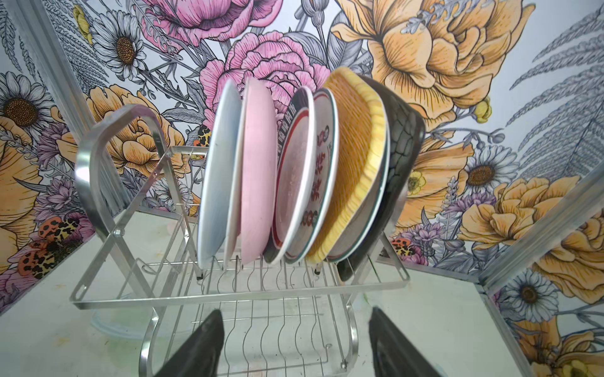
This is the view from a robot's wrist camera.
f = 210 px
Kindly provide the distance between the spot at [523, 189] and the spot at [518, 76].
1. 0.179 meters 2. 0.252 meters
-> 2. 0.252 meters
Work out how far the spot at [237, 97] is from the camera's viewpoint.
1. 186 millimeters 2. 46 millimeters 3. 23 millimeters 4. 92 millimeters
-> 1. 186 millimeters
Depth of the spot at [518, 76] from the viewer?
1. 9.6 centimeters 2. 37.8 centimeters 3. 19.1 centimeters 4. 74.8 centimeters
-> 2. 37.8 centimeters
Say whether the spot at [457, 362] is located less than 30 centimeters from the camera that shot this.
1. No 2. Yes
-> 1. No
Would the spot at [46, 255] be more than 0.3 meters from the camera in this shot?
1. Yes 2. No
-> 1. Yes
